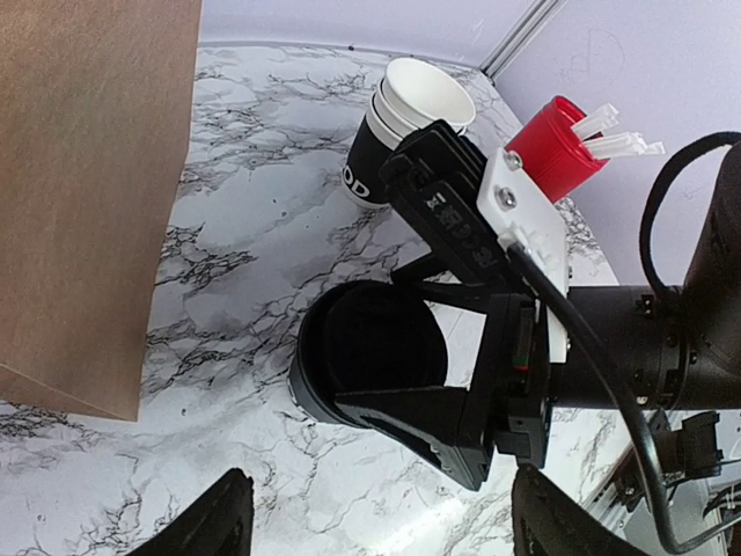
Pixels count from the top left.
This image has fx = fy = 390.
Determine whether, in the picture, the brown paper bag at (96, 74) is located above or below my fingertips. Above.
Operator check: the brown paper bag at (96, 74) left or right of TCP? Left.
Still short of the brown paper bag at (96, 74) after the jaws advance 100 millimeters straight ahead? No.
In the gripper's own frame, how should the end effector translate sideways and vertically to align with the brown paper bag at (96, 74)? 108 millimeters left, then 115 millimeters up.
